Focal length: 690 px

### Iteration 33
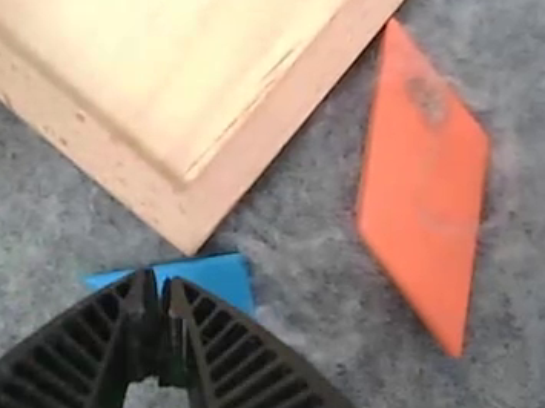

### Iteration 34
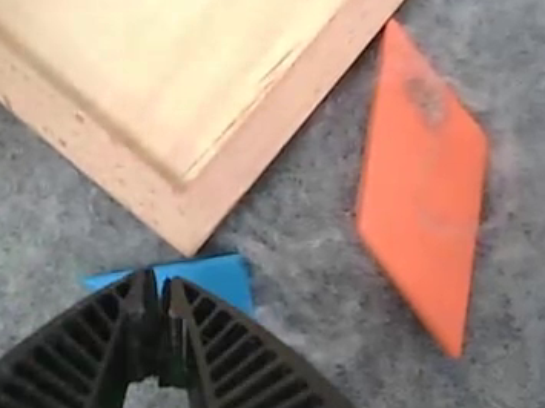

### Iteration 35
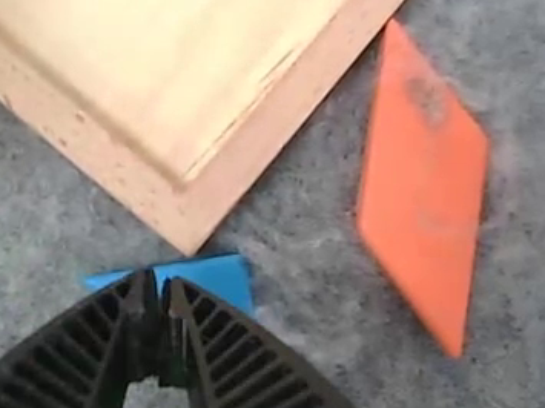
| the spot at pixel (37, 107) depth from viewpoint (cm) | 13.9 |
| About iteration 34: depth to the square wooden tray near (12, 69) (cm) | 13.8 |
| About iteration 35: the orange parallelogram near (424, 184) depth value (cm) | 15.2 |
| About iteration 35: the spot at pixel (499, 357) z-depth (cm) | 16.5 |
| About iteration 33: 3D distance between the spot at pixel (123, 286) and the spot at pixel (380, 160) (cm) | 6.3 |
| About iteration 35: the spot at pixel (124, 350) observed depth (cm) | 11.3 |
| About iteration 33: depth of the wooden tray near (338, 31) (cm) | 15.2 |
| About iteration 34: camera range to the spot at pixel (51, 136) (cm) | 13.9 |
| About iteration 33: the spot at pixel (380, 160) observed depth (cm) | 15.2 |
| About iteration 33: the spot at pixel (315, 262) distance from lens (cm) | 15.6 |
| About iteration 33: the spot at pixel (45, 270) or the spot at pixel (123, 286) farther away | spot at pixel (45, 270) |
